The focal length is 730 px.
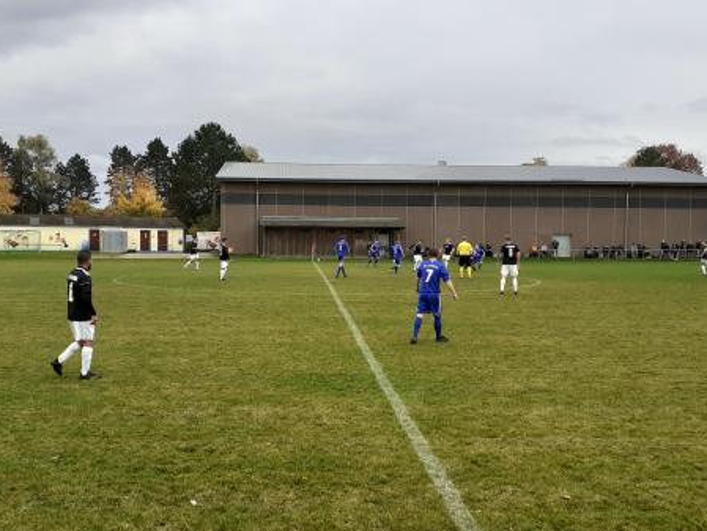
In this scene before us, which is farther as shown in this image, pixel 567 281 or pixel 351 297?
pixel 567 281

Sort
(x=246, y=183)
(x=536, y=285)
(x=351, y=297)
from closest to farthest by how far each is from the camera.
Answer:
(x=351, y=297) < (x=536, y=285) < (x=246, y=183)

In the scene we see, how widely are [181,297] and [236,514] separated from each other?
18.6 meters

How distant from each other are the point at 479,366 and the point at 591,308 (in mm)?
10204

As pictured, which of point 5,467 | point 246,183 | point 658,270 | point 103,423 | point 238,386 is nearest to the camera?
point 5,467

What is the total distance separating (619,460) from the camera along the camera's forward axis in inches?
270

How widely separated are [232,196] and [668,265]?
3559 centimetres

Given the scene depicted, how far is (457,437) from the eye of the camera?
7503 millimetres

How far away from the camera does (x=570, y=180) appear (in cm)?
6571

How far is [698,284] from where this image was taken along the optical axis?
30902 mm

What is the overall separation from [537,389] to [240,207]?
2210 inches

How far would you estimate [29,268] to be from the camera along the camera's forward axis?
42262 millimetres

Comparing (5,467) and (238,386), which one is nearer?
(5,467)

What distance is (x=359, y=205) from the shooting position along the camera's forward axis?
64967mm

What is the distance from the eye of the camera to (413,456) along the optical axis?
6.89 m

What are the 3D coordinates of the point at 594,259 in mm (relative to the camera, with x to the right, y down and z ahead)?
(20793, -545, 63242)

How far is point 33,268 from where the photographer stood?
139 feet

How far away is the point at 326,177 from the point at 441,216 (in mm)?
10884

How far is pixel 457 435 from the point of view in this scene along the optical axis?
7.56m

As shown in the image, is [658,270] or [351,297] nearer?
[351,297]

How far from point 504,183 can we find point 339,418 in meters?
59.4

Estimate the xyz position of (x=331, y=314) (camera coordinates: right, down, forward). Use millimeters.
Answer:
(-564, 1243, 18492)

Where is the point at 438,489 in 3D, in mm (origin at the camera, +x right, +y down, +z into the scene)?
(704, 1854, 6041)
